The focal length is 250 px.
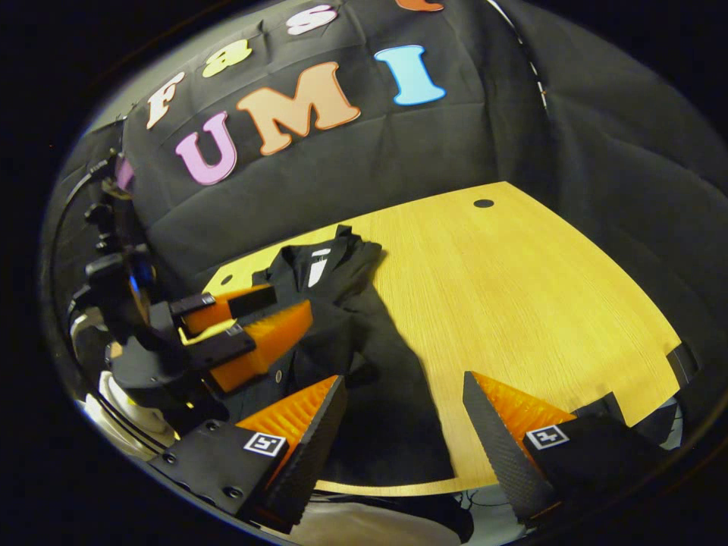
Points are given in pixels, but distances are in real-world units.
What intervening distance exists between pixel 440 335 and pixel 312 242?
525 millimetres

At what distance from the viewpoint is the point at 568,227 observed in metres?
0.407

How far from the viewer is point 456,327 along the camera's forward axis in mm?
318

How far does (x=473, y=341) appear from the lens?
11.42 inches

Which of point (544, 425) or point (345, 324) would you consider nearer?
point (544, 425)

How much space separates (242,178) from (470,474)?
40.70 inches

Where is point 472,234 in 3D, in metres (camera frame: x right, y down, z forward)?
(0.229, -0.098, 0.493)

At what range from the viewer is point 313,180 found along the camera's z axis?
79.0 centimetres

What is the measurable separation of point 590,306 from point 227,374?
44.5 centimetres

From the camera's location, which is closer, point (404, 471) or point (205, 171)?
point (404, 471)

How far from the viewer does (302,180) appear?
31.12 inches

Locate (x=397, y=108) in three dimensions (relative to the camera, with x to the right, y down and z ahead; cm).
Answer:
(8.2, -59.8, 63.1)

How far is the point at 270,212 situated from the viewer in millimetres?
857

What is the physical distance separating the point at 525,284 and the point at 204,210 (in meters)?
1.080

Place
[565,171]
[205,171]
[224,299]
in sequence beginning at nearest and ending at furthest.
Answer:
[224,299]
[565,171]
[205,171]

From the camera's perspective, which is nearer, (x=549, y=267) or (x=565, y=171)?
(x=549, y=267)

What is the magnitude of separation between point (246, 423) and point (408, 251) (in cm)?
46.9

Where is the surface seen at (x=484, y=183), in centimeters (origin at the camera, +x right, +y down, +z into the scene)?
(41.2, -37.1, 76.2)

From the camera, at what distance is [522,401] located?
91 millimetres

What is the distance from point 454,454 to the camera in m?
0.178

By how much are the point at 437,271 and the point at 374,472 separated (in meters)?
0.368

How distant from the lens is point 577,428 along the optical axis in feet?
0.166

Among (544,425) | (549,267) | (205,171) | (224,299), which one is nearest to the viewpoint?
(544,425)
